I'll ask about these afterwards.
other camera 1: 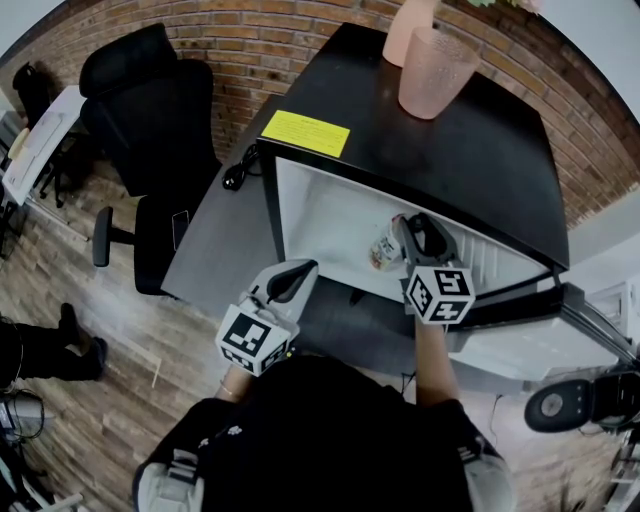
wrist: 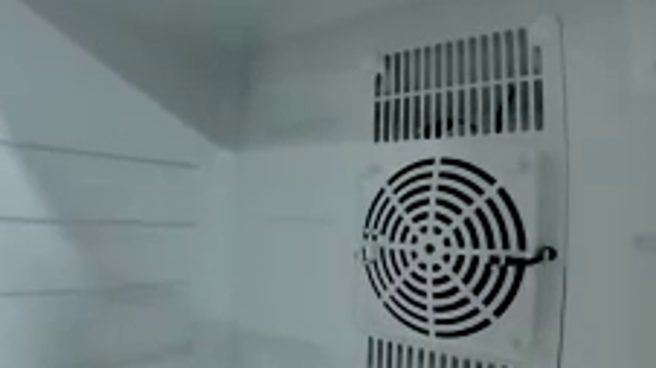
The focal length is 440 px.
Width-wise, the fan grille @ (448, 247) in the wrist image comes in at 8.4 centimeters.
